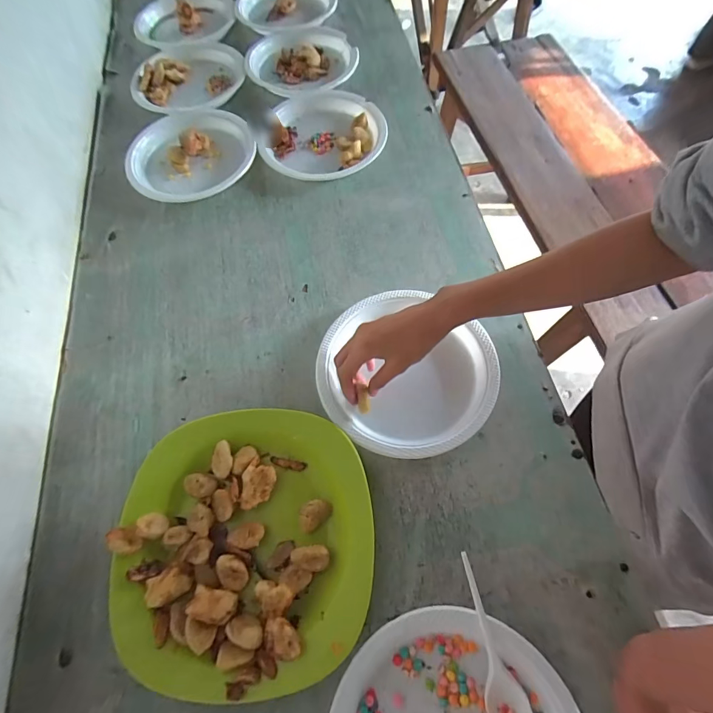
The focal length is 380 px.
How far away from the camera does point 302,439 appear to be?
0.418m

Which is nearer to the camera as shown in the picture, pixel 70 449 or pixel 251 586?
pixel 251 586

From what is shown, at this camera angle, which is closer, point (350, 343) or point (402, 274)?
point (350, 343)

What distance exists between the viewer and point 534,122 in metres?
0.999

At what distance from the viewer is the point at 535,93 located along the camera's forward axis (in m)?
1.059

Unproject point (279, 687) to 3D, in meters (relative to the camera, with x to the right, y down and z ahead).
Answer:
(-0.065, 0.279, 0.322)

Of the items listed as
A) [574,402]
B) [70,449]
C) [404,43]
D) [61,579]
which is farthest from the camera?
[574,402]

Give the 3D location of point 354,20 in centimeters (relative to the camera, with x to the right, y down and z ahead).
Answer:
(-0.3, -68.6, 78.1)

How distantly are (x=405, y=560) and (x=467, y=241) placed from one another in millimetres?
416

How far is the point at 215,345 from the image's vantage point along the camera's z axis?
0.491m

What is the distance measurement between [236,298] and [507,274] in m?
0.346

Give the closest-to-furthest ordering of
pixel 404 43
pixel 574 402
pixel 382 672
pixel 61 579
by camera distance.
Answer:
1. pixel 382 672
2. pixel 61 579
3. pixel 404 43
4. pixel 574 402

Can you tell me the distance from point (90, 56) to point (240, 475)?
83.1cm

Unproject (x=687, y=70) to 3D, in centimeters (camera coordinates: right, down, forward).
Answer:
(170.2, -147.3, 196.4)

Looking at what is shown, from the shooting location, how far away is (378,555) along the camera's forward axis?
38.0 centimetres

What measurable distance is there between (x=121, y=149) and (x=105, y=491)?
1.817 feet

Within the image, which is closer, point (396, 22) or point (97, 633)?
point (97, 633)

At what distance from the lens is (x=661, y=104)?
185.4cm

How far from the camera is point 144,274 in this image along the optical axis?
54.3 cm

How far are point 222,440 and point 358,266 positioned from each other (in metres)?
0.288

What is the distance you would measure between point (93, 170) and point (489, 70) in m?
1.107

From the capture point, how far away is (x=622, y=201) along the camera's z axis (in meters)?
0.891

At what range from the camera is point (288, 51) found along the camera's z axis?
72.2cm
